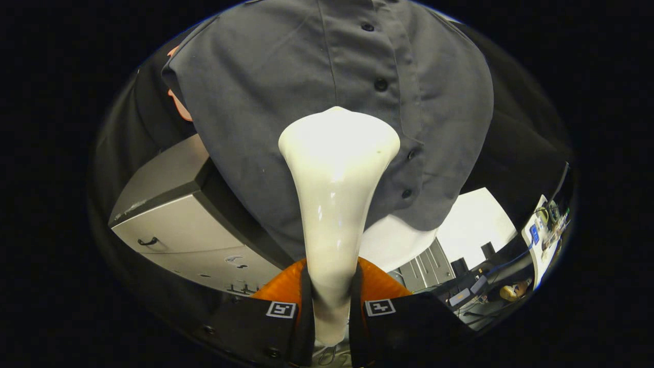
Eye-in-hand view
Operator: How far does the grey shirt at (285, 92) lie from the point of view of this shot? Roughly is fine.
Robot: 15 centimeters or so.
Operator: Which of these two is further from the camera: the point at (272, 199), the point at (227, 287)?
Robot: It's the point at (227, 287).
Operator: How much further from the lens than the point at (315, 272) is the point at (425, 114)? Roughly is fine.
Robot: It's 8 centimeters farther away.
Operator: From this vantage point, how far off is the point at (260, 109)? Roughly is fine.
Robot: Somewhere near 15 centimeters.
